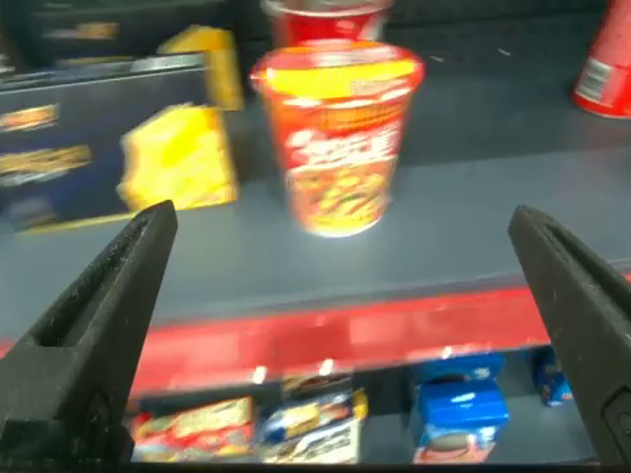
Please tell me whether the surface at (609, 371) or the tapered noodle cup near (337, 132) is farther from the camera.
The tapered noodle cup near (337, 132), it's more distant.
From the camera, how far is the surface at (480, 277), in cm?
The depth is 27.4 centimetres.
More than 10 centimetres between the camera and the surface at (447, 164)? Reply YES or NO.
YES
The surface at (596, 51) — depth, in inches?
Its depth is about 15.5 inches.
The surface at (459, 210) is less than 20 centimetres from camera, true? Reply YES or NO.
NO
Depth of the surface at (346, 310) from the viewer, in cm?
26.7 centimetres.
